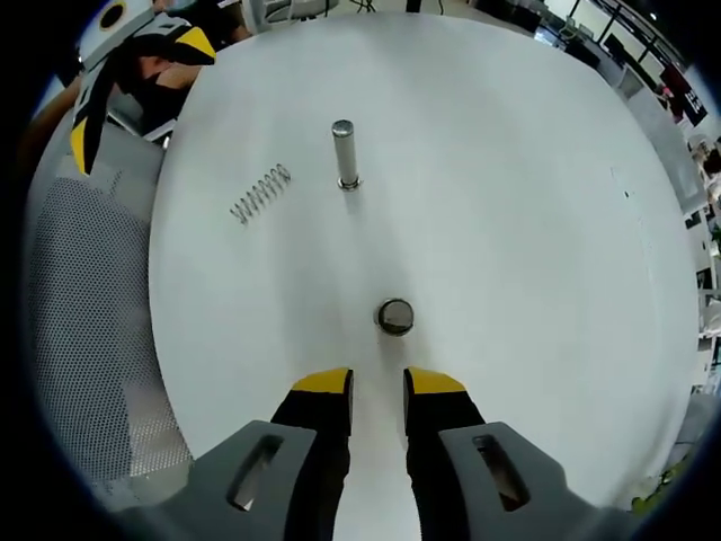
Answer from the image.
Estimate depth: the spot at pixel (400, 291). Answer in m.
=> Around 0.148 m.
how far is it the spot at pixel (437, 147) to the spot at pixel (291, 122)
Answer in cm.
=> That's roughly 13.3 cm.
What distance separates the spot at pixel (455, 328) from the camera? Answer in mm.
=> The camera is 143 mm from the spot at pixel (455, 328).
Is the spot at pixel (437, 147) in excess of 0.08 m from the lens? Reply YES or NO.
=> YES
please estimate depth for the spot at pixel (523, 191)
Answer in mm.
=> Approximately 168 mm.
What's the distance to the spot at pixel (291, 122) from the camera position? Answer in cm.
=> About 18.3 cm.
